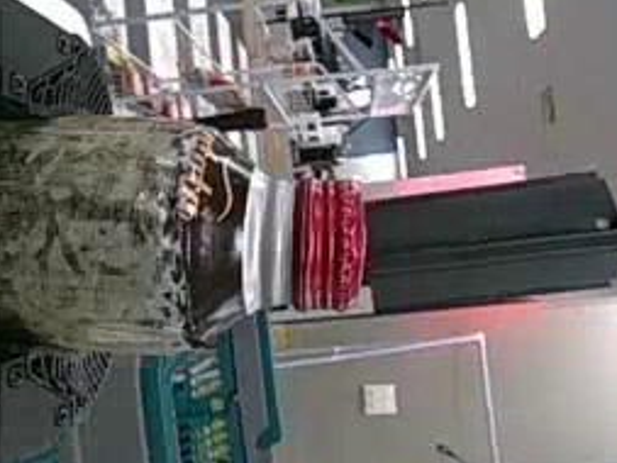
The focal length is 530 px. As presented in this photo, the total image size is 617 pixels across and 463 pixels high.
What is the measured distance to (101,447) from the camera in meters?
0.263

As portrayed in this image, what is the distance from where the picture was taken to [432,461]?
222.3 centimetres

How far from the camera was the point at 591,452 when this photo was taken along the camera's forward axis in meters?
2.160

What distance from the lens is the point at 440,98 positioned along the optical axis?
236.78 inches

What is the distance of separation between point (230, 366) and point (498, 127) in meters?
4.947

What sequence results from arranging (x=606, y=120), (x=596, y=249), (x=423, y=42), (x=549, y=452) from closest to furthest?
(x=596, y=249) → (x=549, y=452) → (x=606, y=120) → (x=423, y=42)

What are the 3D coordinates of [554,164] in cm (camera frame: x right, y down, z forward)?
(182.3, -49.7, 391.6)

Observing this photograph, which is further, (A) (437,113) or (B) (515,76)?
(A) (437,113)

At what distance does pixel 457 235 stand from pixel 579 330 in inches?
41.56

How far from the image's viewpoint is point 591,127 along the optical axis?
3.399 m

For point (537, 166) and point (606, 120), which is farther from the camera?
point (537, 166)

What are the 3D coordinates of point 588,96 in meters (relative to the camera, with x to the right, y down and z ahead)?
(1.820, -0.880, 3.425)

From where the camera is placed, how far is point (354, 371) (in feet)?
7.428

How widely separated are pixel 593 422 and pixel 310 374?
1175 millimetres

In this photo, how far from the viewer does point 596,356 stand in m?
2.159

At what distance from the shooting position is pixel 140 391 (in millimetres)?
263

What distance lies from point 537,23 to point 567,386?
298.6 cm
